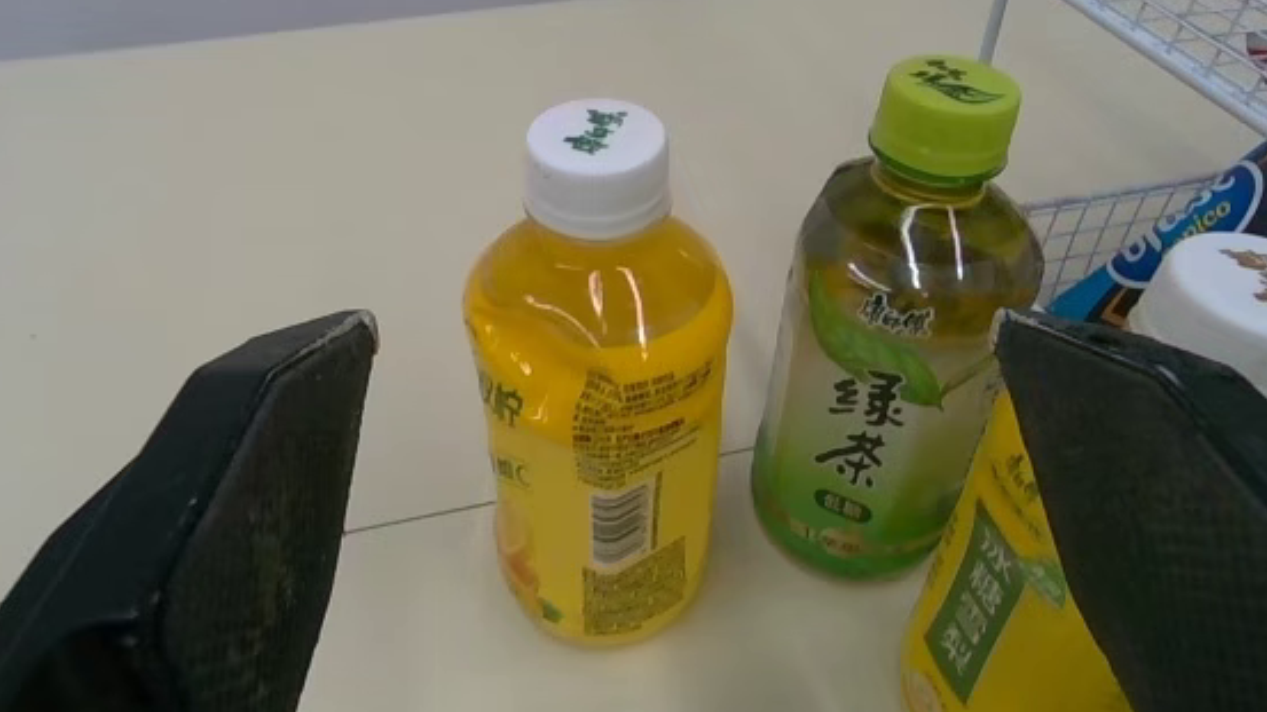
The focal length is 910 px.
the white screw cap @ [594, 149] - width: 3 centimeters
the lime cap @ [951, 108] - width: 3 centimeters
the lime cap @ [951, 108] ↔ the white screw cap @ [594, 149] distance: 8 centimeters
